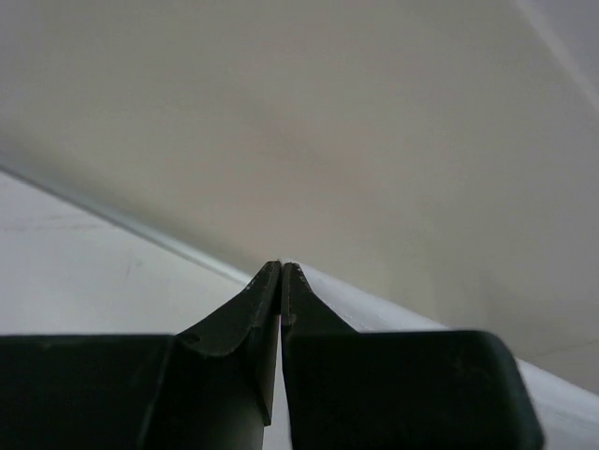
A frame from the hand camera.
From the camera, how far is the surface at (112, 98), in centimetres? Leave out the unit. Answer: 43.7
How far into the scene is the surface at (100, 256), counting from the camera, in centimetres? Leave out the unit. Answer: 52.9
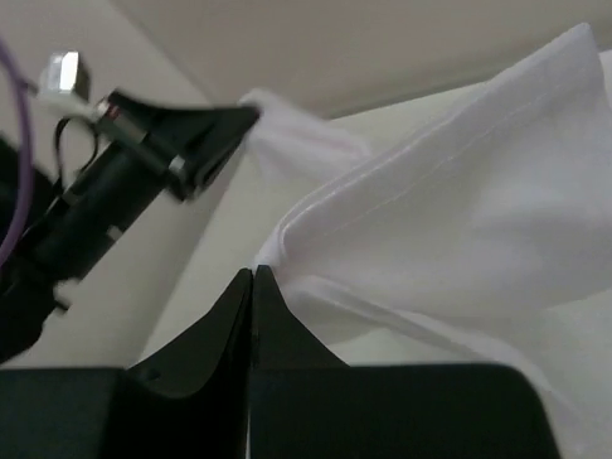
From the camera, how far is the surface at (205, 207), in centimetres? Leave out the unit. Answer: 96.0
How far into the scene is the surface at (513, 342), counting from the camera, in centimetres? Leave out the unit. Answer: 44.4
